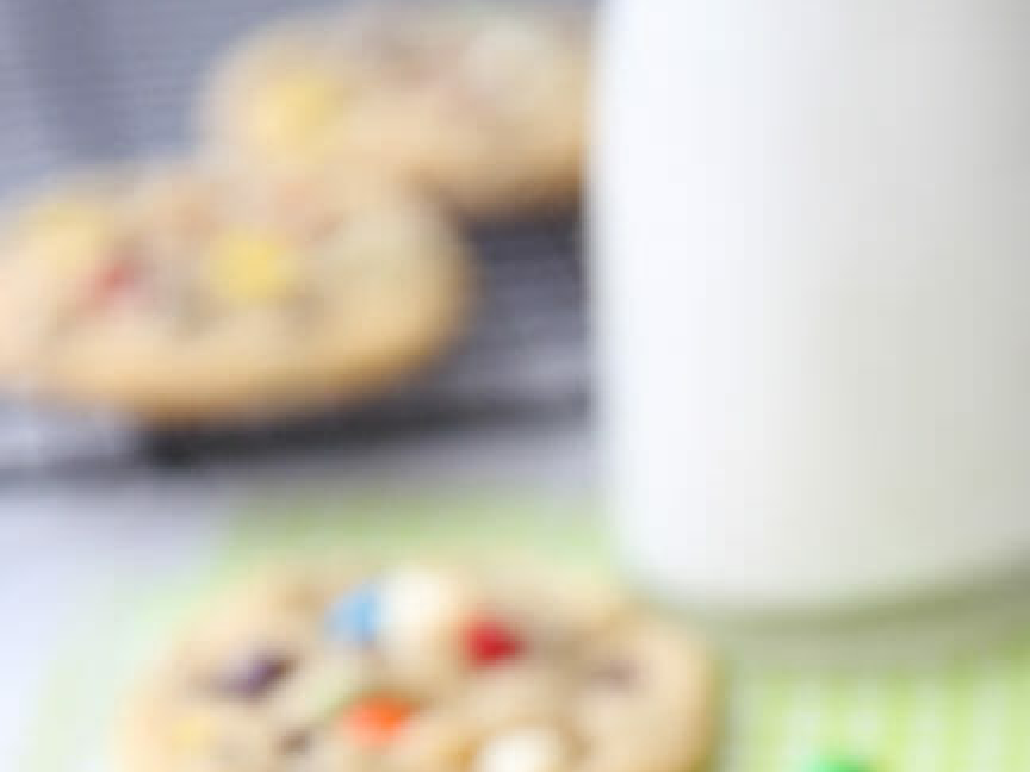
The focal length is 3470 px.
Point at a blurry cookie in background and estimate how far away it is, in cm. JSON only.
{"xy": [420, 713], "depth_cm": 46.7}
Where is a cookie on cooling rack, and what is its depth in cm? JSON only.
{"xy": [420, 96], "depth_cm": 63.6}
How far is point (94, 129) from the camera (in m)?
0.647
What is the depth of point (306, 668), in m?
0.477
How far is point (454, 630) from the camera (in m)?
0.475
